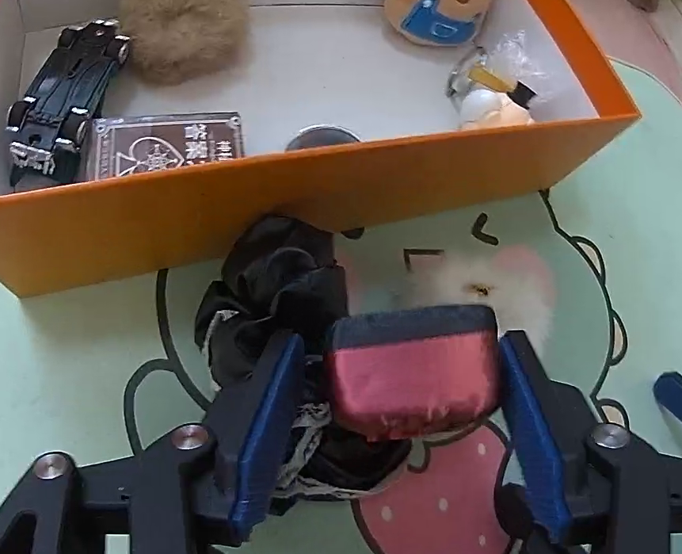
- pixel column 199, row 496 range from camera: 73 mm
- lens-to-pixel column 201, row 41 distance: 172 mm
- closest between pixel column 479, row 328 and pixel column 357, row 293: pixel column 479, row 328
- pixel column 357, row 293 to pixel column 199, row 496 straight line: 126 mm
